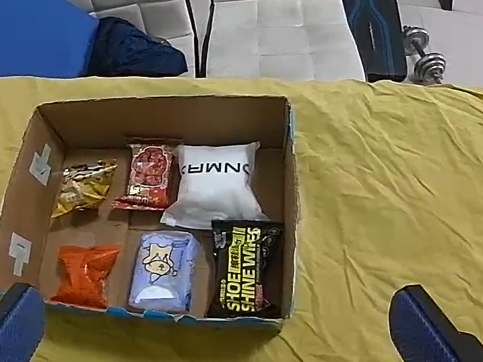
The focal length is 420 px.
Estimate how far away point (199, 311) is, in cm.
45.6
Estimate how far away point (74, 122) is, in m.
0.530
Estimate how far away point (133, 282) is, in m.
0.455
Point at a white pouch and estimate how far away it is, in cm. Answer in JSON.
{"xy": [213, 189], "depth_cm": 46.5}
